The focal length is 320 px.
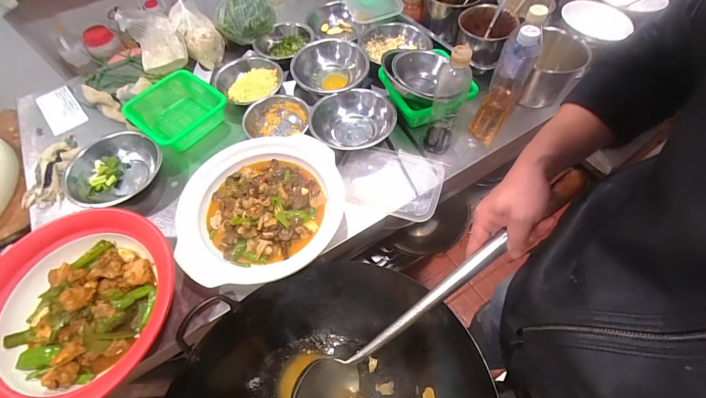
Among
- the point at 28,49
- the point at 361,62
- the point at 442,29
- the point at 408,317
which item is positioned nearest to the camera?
the point at 408,317

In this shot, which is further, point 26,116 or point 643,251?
point 26,116

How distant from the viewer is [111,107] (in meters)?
0.759

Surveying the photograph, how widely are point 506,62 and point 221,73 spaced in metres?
0.626

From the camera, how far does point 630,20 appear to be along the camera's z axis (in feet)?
2.626

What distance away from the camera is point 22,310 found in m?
0.504

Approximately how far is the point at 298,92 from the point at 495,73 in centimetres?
42.2

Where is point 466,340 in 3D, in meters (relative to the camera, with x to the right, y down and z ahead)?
(0.144, 0.179, 0.402)

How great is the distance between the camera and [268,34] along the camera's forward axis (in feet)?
2.750

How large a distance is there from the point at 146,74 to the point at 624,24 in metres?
1.240

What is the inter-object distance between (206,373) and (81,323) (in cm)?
19.9

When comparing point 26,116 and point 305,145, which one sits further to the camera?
point 26,116

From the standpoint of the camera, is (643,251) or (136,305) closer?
(643,251)

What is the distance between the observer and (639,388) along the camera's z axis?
0.753 ft

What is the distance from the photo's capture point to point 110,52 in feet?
6.158

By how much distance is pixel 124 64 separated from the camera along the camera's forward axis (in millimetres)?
858

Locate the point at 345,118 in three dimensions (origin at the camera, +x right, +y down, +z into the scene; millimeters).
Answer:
(-18, -185, 723)

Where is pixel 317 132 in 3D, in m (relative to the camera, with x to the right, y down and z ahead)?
(-0.075, -0.142, 0.671)

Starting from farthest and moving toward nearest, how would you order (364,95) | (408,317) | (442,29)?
(442,29), (364,95), (408,317)

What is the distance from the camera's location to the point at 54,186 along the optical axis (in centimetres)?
64.8

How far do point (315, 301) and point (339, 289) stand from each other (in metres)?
0.051

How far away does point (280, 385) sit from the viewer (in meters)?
0.526

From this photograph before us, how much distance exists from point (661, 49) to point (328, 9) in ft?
2.632
